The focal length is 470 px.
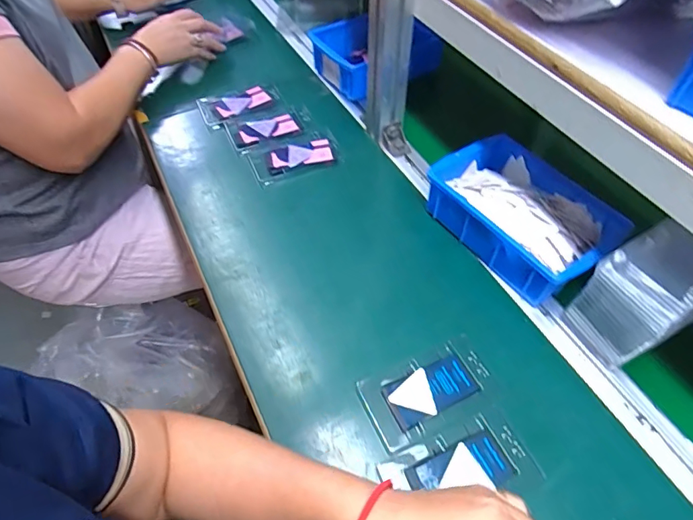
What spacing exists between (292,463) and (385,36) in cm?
49.3

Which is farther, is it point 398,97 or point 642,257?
point 398,97

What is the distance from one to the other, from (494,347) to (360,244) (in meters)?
0.200

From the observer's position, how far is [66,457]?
27.4cm

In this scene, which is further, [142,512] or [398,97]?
[398,97]

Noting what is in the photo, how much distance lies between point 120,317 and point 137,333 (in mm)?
141

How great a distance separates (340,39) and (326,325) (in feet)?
1.748

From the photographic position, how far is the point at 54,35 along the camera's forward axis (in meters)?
0.617

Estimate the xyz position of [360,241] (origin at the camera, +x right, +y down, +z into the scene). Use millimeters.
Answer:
(17, -23, 583)

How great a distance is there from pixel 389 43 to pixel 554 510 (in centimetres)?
53.0

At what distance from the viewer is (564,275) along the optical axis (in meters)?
0.468

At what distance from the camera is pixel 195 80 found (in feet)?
2.711

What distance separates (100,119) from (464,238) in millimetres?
500

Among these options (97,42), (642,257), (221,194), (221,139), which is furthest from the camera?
(97,42)

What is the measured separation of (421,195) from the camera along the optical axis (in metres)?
0.629

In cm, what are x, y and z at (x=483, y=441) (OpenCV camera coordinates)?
(12.3, 16.4, 42.0)

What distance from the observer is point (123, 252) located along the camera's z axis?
2.500ft

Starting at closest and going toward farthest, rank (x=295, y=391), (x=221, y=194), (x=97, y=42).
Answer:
(x=295, y=391)
(x=221, y=194)
(x=97, y=42)

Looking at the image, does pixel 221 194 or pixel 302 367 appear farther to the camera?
pixel 221 194

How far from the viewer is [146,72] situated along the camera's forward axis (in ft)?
2.397

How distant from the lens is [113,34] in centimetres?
95.1

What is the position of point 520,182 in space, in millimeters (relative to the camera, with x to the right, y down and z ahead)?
(221, -99, 594)

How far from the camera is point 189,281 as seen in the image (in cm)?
82.1
